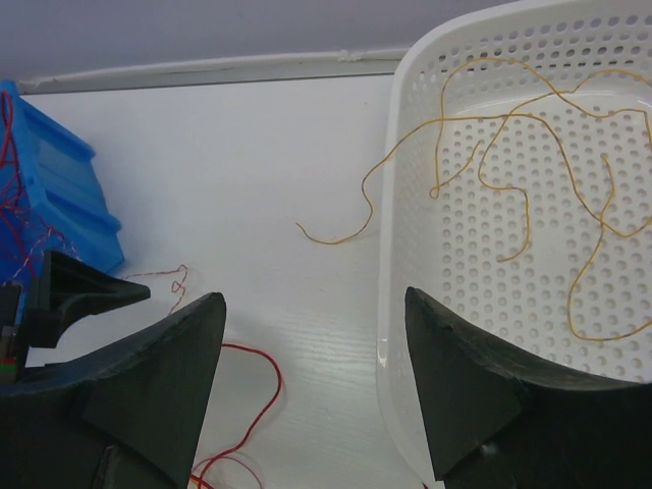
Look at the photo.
(1) Of two statements, 'the white basket seen at 442,245 is left of the centre' and 'the white basket seen at 442,245 is right of the centre', which is false, the first or the second?
Solution: the first
(2) In normalised coordinates running from -1 at the right edge to +1 at the left edge, is the blue bin seen at 59,213's horizontal coordinate negative or positive?
Solution: positive
